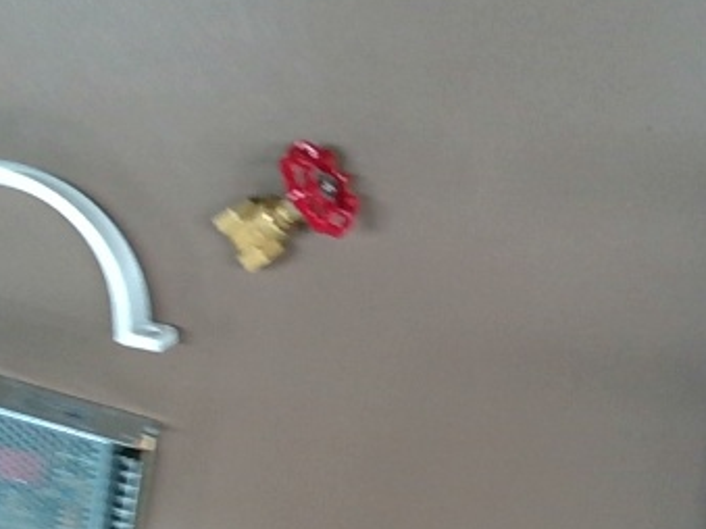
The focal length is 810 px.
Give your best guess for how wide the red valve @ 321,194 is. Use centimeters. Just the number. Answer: 4.9
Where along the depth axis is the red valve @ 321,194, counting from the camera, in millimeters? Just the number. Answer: 404
